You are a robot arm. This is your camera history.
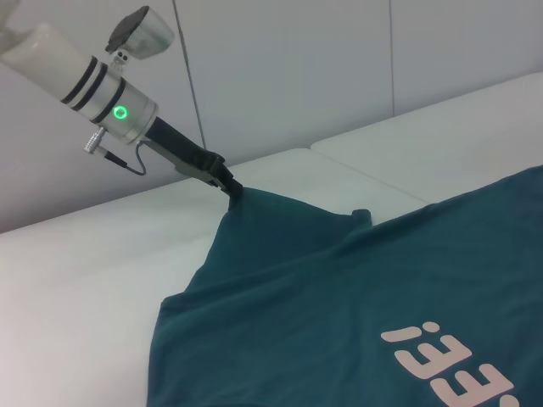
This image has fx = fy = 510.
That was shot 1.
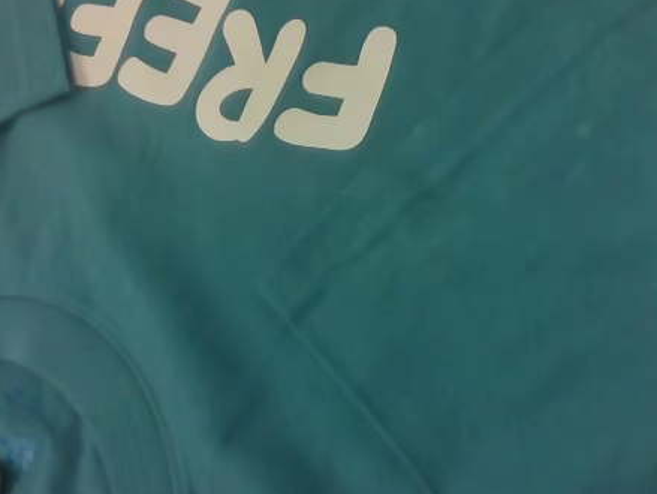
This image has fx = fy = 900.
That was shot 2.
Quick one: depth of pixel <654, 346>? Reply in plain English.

That's 25.8 cm.

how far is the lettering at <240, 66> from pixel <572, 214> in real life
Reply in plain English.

Estimated: 14.5 cm.

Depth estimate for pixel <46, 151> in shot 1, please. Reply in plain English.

That's 76.4 cm.

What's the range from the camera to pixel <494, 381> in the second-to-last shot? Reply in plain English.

About 38.0 cm from the camera.

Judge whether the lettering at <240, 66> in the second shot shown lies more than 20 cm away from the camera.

yep

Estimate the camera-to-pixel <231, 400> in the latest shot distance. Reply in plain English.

Estimated at 30.9 cm.

